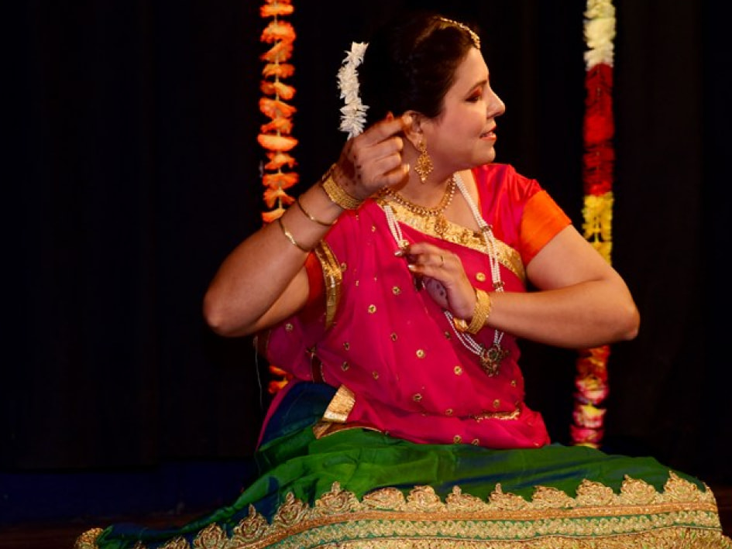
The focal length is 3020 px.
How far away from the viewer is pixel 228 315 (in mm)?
5011

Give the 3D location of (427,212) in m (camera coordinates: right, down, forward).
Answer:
(0.11, -0.11, 5.51)

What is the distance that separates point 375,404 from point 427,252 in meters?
0.42

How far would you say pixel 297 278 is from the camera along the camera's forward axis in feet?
17.1

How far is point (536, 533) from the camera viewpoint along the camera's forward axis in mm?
4948

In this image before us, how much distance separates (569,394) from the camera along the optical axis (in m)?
9.55

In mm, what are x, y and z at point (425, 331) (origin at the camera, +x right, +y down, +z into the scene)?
(106, 100, 5346)

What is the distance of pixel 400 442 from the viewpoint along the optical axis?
5178 mm

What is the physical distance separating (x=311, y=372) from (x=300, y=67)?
10.9 ft

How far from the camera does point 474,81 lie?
5.39 metres

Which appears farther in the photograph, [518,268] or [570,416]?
[570,416]

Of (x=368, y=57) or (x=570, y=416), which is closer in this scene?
(x=368, y=57)

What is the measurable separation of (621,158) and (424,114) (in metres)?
4.27

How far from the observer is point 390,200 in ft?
18.0

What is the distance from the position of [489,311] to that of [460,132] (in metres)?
0.38

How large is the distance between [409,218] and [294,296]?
0.35 m

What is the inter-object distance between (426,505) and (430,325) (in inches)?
23.7

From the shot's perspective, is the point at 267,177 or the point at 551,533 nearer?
the point at 551,533

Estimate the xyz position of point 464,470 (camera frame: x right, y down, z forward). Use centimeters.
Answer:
(16, 33, 506)

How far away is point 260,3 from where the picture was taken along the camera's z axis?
28.3 ft

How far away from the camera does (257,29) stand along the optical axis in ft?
28.3
